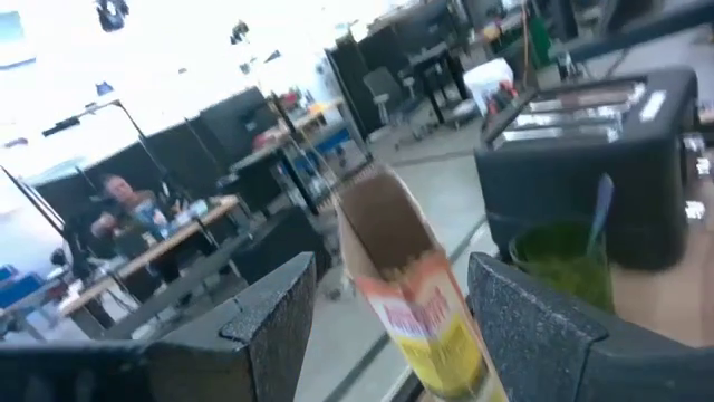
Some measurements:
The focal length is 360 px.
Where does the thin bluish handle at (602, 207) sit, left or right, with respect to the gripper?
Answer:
Should be right.
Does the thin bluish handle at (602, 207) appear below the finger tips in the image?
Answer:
No.
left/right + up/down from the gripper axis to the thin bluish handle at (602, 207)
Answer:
Move 0.225 m to the right and 0.065 m down.
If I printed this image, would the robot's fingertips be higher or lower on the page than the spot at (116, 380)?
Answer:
The robot's fingertips are higher in the image.
